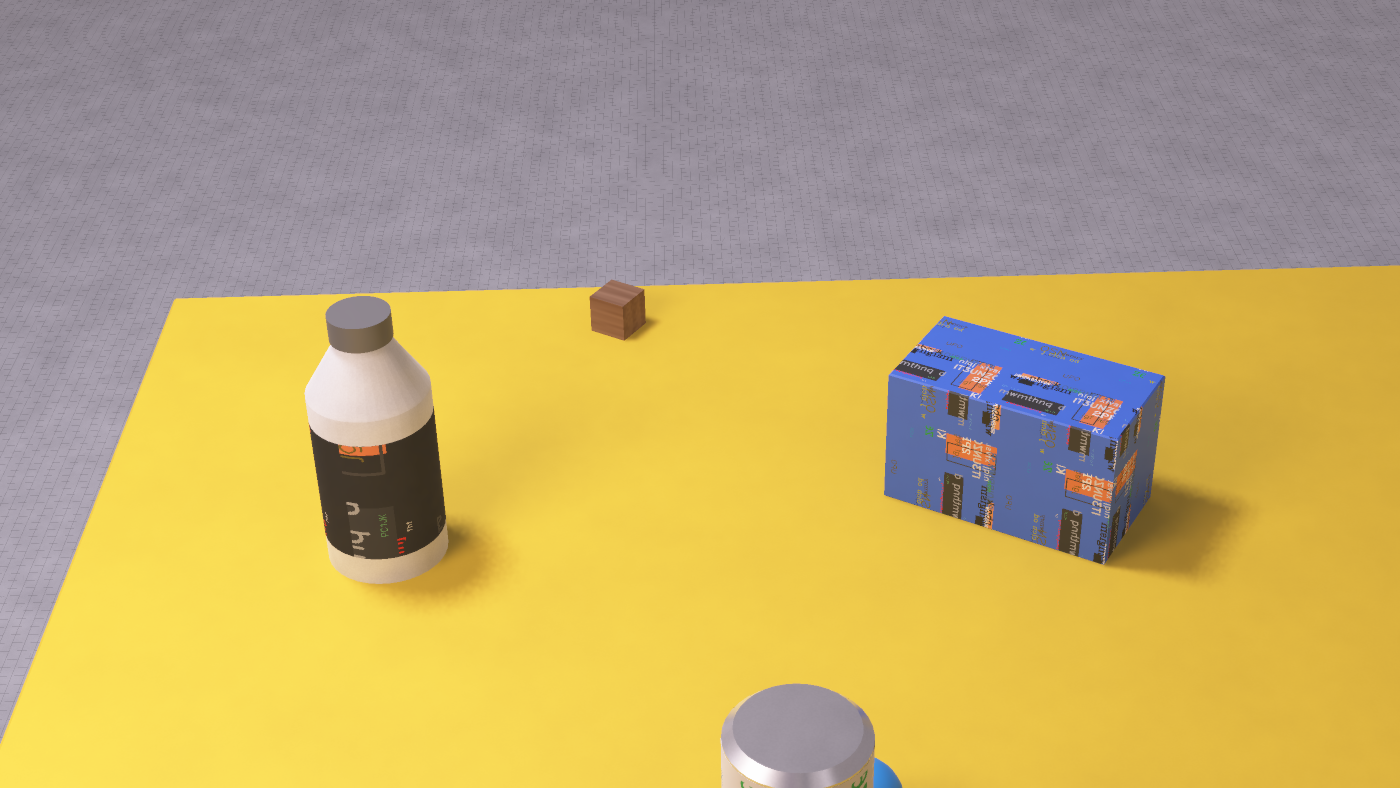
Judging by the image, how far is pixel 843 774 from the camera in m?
0.678

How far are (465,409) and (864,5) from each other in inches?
87.36

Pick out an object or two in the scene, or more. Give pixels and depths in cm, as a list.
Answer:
- block (617, 310): 115.5 cm
- bottle (375, 449): 93.7 cm

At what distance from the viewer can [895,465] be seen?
101.8cm

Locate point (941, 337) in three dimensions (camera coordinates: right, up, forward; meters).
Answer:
(0.122, 0.028, 1.019)

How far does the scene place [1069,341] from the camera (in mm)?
1154

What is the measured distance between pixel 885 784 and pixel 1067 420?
228mm

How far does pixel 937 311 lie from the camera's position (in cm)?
118.4

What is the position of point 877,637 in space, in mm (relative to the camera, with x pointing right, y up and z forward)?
(82, -113, 939)

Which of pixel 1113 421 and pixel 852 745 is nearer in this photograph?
pixel 852 745

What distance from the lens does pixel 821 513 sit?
1.021m

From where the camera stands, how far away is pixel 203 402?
1118 millimetres

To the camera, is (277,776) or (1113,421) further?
(1113,421)

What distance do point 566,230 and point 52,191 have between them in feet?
2.336

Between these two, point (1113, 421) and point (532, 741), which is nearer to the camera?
point (532, 741)

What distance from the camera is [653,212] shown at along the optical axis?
2.632 metres

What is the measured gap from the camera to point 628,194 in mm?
2675

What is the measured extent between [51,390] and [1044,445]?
63.51 inches
